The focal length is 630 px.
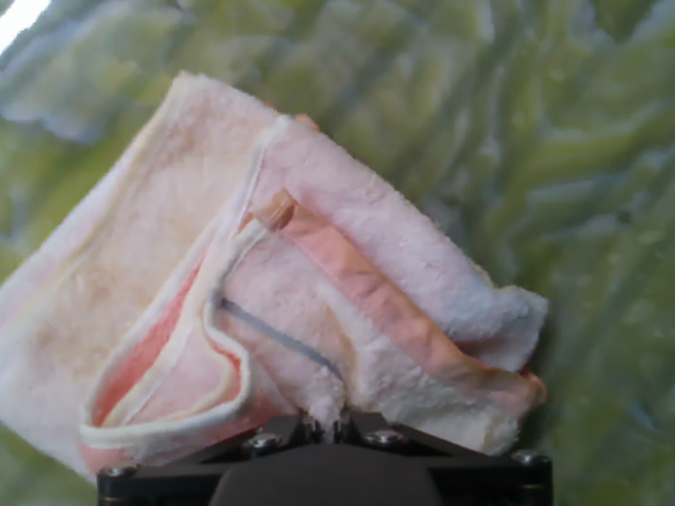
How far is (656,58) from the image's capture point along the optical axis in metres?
0.30

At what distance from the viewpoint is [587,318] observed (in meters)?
0.30

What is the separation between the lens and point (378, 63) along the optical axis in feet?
0.98

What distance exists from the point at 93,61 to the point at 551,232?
22.7cm

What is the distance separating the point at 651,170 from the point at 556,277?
0.07 m

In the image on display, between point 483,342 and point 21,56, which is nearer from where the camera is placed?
point 483,342

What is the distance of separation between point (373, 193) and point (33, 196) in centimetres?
16.8

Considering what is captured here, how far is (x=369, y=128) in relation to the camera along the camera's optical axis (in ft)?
0.97

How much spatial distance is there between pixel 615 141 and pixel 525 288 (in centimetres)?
8.2

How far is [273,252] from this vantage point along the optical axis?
205mm

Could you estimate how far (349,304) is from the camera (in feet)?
0.66

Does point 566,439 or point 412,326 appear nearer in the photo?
point 412,326

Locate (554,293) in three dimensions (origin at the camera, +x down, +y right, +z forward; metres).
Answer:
(0.019, 0.102, 0.300)

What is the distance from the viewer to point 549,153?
30.1 cm

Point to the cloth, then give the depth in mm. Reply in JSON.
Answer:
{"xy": [235, 304], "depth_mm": 202}

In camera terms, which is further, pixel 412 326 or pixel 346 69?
pixel 346 69

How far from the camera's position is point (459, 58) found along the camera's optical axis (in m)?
0.30

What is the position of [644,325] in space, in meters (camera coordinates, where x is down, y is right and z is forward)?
(0.034, 0.145, 0.301)
